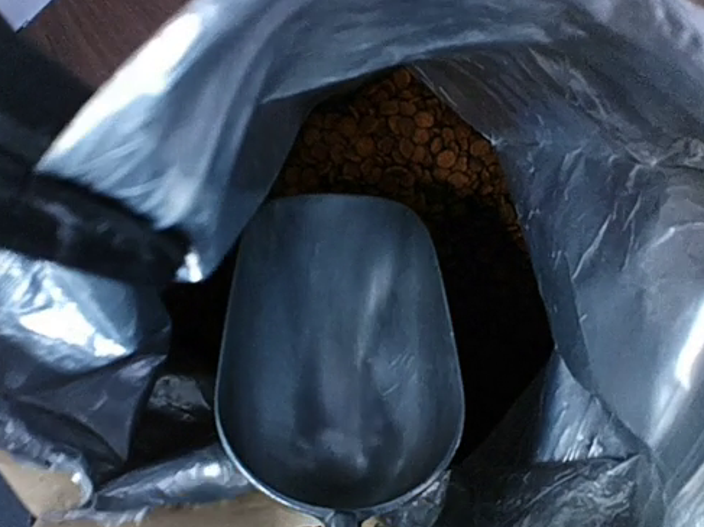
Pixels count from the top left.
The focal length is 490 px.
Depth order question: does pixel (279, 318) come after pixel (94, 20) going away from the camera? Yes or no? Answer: No
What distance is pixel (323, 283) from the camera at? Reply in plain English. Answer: From where the picture was taken, pixel (323, 283) is about 5.5 inches away.
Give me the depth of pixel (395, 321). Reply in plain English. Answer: From where the picture was taken, pixel (395, 321) is about 5.2 inches away.
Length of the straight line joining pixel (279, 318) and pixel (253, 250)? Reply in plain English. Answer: Going straight from pixel (279, 318) to pixel (253, 250) covers 0.9 inches.
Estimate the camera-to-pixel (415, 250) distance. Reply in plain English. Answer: Relative to the camera, pixel (415, 250) sits at a depth of 5.8 inches.
